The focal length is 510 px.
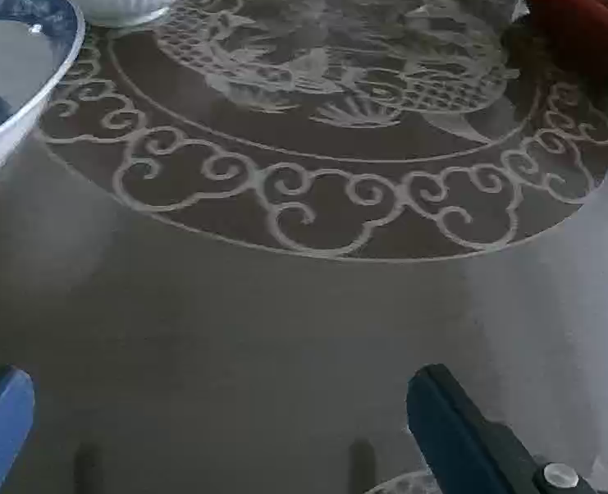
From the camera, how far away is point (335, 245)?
7.19 inches

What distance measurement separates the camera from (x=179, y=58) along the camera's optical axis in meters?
0.242

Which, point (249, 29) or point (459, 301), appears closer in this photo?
point (459, 301)

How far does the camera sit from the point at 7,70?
7.94 inches

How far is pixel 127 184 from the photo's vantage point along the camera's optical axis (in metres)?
0.189

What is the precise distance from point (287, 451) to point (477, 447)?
67 millimetres

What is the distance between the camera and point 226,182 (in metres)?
0.194

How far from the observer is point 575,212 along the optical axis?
8.23 inches

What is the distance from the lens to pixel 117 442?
132 millimetres

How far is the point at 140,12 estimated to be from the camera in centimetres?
24.0

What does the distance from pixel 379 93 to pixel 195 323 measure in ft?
0.487

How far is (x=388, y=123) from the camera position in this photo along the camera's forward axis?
0.227 m

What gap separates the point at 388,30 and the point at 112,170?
0.185 m

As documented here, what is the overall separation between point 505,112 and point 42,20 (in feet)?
0.766

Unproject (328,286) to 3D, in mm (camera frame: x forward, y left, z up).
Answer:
(172, -9, -13)

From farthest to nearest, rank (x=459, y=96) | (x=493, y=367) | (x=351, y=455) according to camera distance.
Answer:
(x=459, y=96) → (x=493, y=367) → (x=351, y=455)

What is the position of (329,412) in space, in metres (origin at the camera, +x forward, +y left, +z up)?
(0.146, -0.009, -0.049)

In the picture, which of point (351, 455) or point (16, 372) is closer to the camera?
point (16, 372)

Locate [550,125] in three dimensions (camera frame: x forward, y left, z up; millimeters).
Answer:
(245, -135, 63)

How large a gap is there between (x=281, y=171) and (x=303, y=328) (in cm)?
7.0

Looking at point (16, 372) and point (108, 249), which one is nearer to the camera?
point (16, 372)

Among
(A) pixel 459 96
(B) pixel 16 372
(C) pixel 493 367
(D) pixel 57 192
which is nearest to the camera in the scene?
(B) pixel 16 372

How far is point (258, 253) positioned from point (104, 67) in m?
0.140
